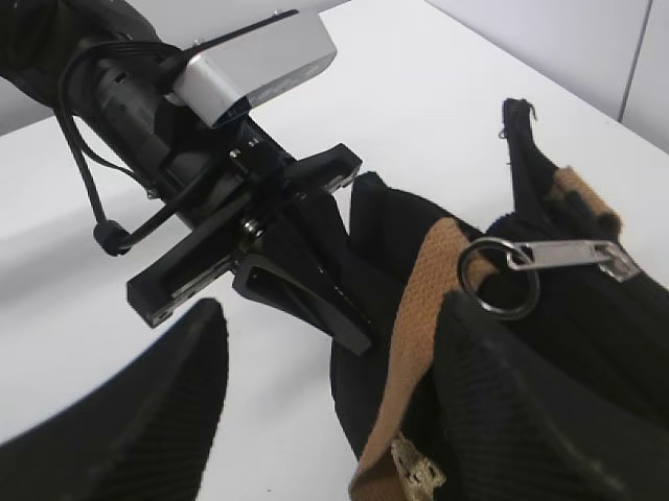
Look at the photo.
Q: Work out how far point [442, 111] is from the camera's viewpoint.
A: About 516 mm
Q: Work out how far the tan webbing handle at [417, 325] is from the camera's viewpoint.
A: About 182 mm
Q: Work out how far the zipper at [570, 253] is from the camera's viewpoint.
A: About 144 mm
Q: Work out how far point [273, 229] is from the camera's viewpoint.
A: About 232 mm
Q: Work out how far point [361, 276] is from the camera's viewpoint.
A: About 212 mm
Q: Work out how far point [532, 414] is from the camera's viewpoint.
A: About 73 mm
